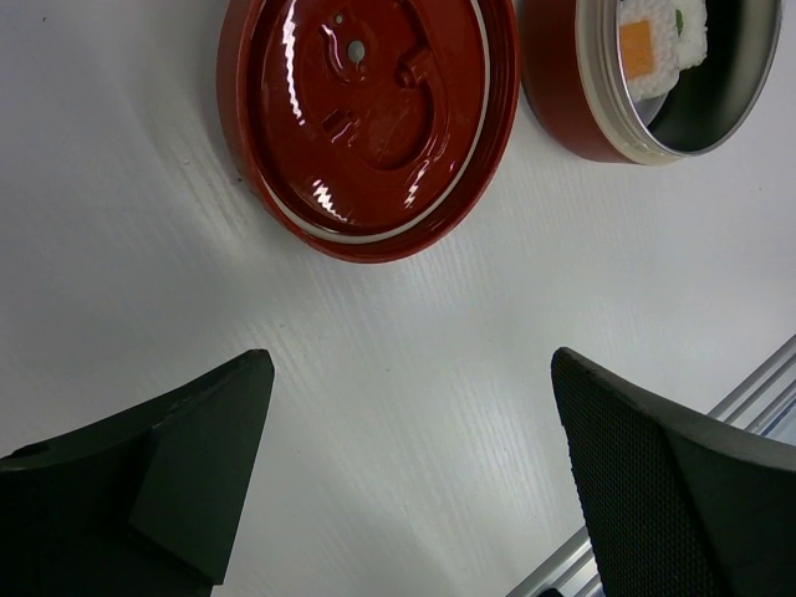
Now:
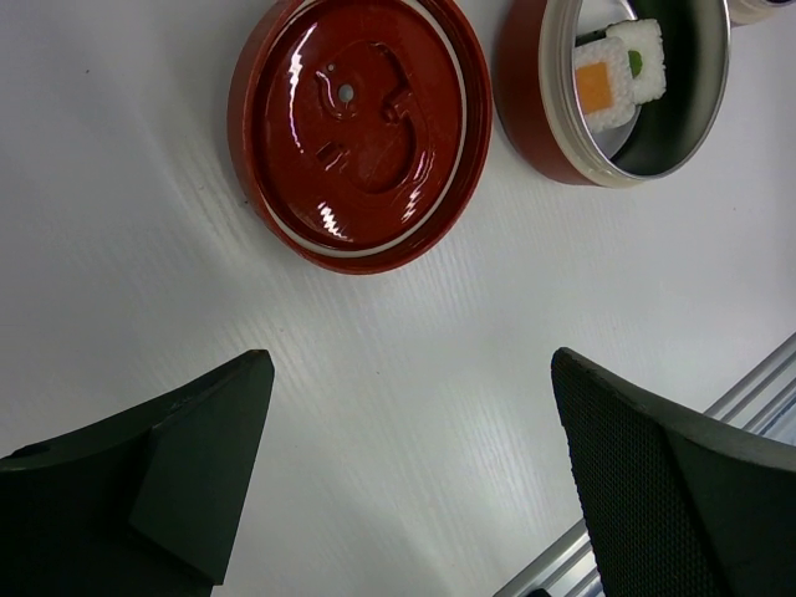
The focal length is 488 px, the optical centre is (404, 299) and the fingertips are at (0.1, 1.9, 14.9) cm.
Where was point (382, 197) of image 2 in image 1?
[395, 174]
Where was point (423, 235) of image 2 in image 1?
[439, 218]
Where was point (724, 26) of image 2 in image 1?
out of view
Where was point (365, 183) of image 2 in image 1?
[376, 158]
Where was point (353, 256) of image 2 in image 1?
[362, 242]
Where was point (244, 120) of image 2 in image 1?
[237, 80]
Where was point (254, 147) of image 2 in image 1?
[249, 113]
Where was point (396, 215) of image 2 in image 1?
[409, 195]
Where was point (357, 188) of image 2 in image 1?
[367, 163]
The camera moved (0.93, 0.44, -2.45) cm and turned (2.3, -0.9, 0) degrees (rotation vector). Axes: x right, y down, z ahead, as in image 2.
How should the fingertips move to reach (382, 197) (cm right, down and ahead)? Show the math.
Match in image 1: (395, 174)
Lens distortion: small
Corrected for the turn = (395, 174) rotated by (-2.3, 0.9, 0) degrees = (403, 195)
Disparity in x = 403 - 382 = 21 px
Pixels from centre = 403 - 404 = -1 px
Depth = (focal length × move right - pixels from centre × move ahead) / disparity = (488 × 0.93 - (-1) × (-2.45)) / 21 = (453.84 - 2.45) / 21 = 451.39 / 21 = 21.5 cm
Right of the camera = (x - centre x) × depth / focal length = (382 - 404) × 21.5 / 488 = -1.0 cm
Down from the camera = (y - centre y) × depth / focal length = (197 - 299) × 21.5 / 488 = -4.5 cm
Offset = (right, down, depth) - fingertips = (-1.0, -4.5, 21.5) - (0.1, 1.9, 14.9) = (-1.1, -6.4, 6.6) cm
Between the fingers? no
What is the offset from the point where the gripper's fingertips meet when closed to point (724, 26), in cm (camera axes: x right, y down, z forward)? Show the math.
Match in image 1: out of view, so can't triangulate
Depth by eye ≈ 24.3 cm
Right of the camera ≈ 16.2 cm
Down from the camera ≈ -13.8 cm
Offset = (right, down, depth) - fingertips = (16.2, -13.8, 24.3) - (0.1, 1.9, 14.9) = (16.1, -15.7, 9.4) cm
Between the fingers? no
